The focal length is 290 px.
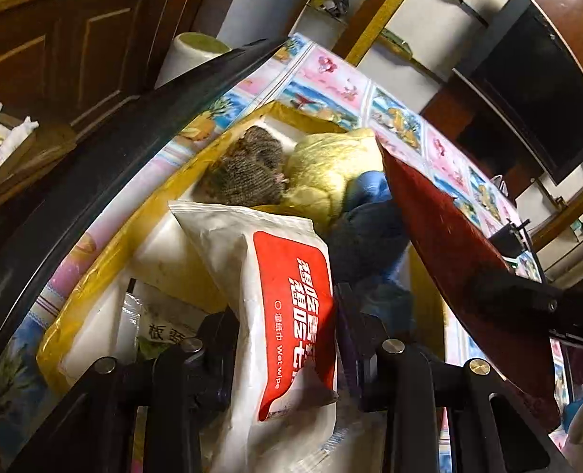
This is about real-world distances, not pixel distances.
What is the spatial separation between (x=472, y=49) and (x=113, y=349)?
169.6 cm

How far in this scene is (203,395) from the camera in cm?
6.6

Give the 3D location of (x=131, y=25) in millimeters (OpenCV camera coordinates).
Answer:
(-635, -822, 805)

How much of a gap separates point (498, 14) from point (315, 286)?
168.3 cm

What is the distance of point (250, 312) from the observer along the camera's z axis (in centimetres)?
8.3

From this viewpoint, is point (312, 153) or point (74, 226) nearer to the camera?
point (74, 226)

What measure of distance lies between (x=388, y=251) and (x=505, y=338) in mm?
90

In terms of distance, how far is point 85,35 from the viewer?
0.606m

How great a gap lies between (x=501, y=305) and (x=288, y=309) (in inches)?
3.68

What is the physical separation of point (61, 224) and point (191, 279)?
0.085m

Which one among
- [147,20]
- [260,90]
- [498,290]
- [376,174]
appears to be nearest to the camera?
[498,290]

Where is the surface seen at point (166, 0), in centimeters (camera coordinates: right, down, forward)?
(-52.2, -96.8, 83.5)

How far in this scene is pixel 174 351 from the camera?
0.075 m

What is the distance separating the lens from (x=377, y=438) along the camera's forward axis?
0.147 m

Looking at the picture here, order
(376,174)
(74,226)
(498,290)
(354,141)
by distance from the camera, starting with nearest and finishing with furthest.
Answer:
1. (498,290)
2. (74,226)
3. (376,174)
4. (354,141)

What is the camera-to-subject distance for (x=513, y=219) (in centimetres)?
62.7

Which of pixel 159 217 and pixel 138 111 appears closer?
pixel 159 217

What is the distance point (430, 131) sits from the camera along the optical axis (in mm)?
561

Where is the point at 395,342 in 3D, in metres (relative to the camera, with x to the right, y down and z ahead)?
(0.031, 0.032, 0.081)

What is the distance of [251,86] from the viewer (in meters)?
0.341

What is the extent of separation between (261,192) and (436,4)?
1643 millimetres

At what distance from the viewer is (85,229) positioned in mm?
143

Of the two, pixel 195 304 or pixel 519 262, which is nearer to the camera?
pixel 195 304
